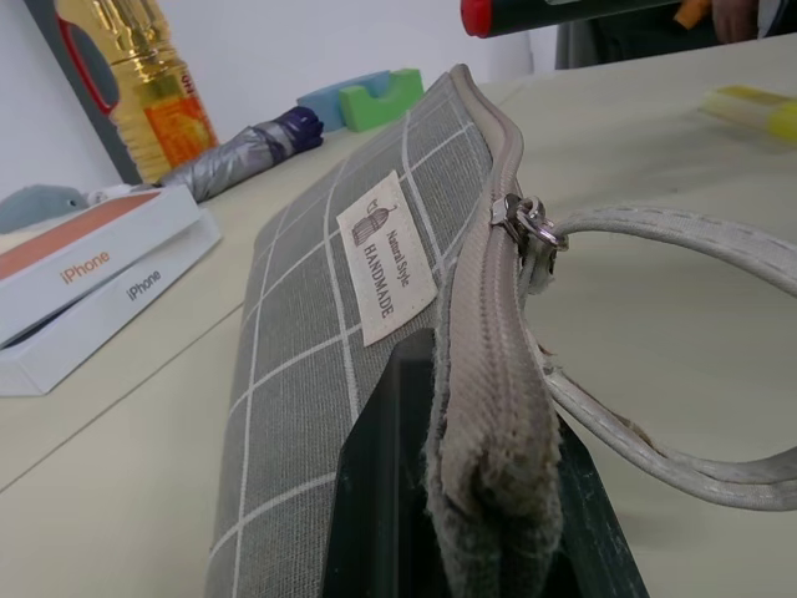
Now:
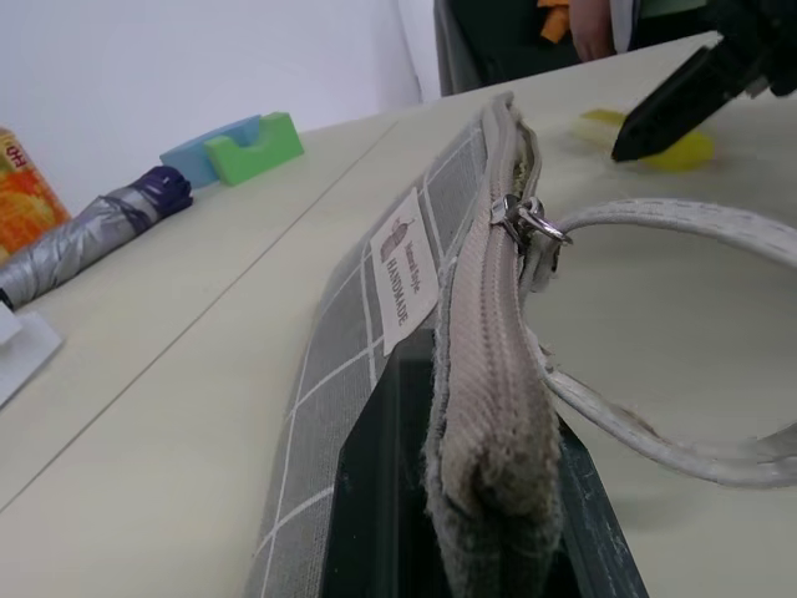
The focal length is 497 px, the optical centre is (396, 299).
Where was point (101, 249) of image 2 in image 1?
[245, 173]
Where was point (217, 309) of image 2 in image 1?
hidden
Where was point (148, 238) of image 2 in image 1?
[282, 169]
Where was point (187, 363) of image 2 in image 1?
hidden
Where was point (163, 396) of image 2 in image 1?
hidden
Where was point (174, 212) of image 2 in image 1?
[306, 149]
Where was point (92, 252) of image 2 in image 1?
[238, 174]
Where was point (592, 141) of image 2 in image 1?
[720, 116]
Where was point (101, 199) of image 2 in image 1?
[250, 129]
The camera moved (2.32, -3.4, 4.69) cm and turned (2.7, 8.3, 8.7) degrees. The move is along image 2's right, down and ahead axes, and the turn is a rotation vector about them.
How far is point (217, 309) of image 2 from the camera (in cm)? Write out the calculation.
In image 1: hidden, so can't triangulate
Depth ~ 30.2 cm
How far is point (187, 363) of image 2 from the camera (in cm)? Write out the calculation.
In image 1: hidden, so can't triangulate
Depth ~ 25.9 cm
